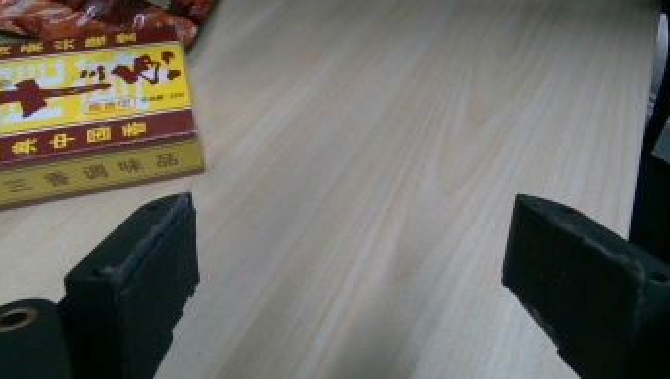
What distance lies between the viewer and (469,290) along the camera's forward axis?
14.5cm

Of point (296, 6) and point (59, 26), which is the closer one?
point (59, 26)

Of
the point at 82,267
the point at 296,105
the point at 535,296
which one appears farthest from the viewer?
the point at 296,105

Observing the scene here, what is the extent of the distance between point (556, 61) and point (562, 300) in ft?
0.59

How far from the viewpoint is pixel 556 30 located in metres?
0.23

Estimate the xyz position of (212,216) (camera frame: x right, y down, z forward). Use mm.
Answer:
(-44, 10, 148)

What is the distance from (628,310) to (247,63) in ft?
0.56

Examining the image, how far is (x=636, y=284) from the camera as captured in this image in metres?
0.06

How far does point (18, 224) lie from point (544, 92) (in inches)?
8.90

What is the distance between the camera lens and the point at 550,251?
0.266 feet

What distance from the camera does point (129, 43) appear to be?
0.514ft

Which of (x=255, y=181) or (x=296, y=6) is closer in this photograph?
(x=255, y=181)

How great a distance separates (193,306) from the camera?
13.0 cm

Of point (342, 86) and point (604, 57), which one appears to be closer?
point (342, 86)

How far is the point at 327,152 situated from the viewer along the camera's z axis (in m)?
0.17

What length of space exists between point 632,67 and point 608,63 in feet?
0.04

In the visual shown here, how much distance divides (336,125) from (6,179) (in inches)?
4.67

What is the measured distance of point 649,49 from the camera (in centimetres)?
23.5

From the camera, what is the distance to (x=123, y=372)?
0.06 metres

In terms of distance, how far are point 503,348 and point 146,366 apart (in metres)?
0.11

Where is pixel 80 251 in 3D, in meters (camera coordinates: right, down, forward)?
(-0.084, 0.021, 0.135)

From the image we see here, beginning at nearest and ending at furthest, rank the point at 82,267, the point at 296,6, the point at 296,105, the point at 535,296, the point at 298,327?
the point at 82,267, the point at 535,296, the point at 298,327, the point at 296,105, the point at 296,6

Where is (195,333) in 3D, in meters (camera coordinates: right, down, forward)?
(-0.043, 0.044, 0.126)
